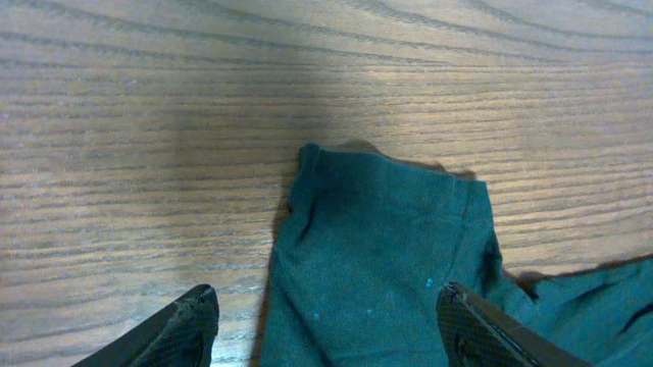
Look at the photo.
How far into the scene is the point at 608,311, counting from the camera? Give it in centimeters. That's 21.5cm.
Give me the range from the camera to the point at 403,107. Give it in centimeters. Roughly 19.5cm.
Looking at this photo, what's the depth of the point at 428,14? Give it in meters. I'd estimate 0.206m.
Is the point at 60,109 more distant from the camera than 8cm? yes
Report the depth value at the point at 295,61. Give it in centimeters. Somewhere near 18.2cm.
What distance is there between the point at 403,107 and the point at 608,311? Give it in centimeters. 19.0cm or so.
